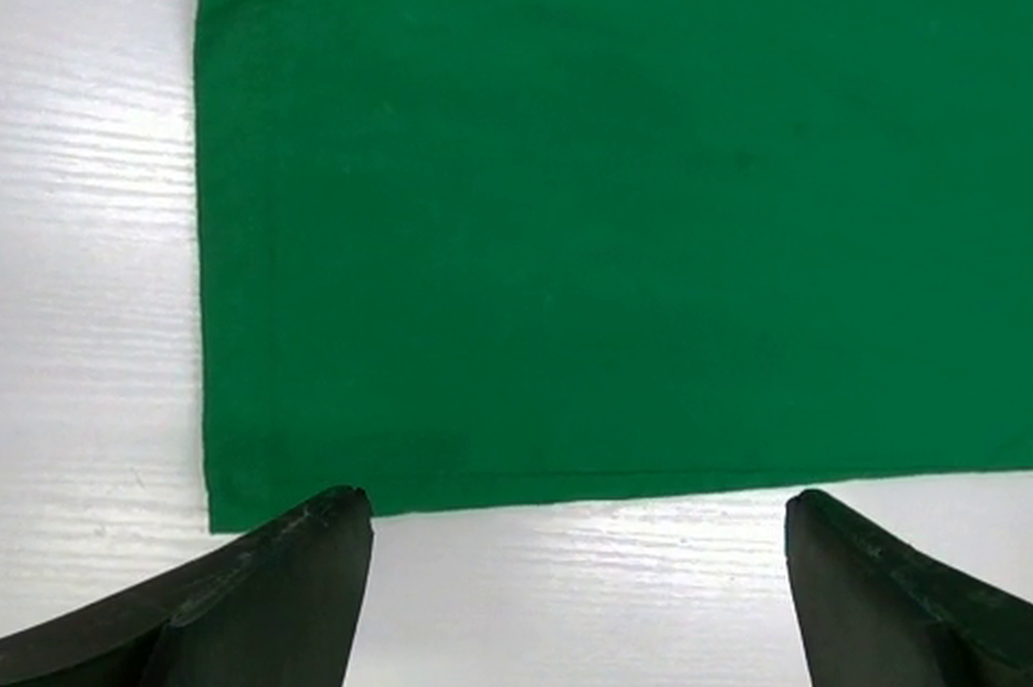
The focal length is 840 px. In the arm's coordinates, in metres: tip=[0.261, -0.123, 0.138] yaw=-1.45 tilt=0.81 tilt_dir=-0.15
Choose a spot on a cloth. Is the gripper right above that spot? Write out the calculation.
Cloth: at (613, 187)
Spot straight below the gripper: (486, 415)
Gap right in the picture: about 0.042 m
Gap up in the picture: about 0.073 m
Picture right, in the arm's axes = (cos(yaw), sin(yaw)) = (cos(-1.45), sin(-1.45)) = (0.121, -0.993)
Picture up, in the arm's axes = (-sin(yaw), cos(yaw)) = (0.993, 0.121)
Move = gap right * picture right + gap up * picture up = 0.042 * (0.121, -0.993) + 0.073 * (0.993, 0.121) = (0.078, -0.033) m
New position = tip + move = (0.261, -0.123) + (0.078, -0.033) = (0.339, -0.156) m
Length of the move = sqrt(0.078^2 + (-0.033)^2) = 0.085 m
Lined up (within 0.02 m)? 0.085 >= 0.02, so no
